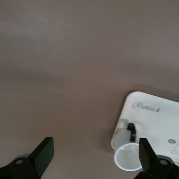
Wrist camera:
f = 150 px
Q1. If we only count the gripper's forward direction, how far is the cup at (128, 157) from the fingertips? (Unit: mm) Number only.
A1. 276

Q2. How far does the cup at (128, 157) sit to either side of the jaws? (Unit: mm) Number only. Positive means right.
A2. 83

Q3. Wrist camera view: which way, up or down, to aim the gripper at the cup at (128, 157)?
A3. down

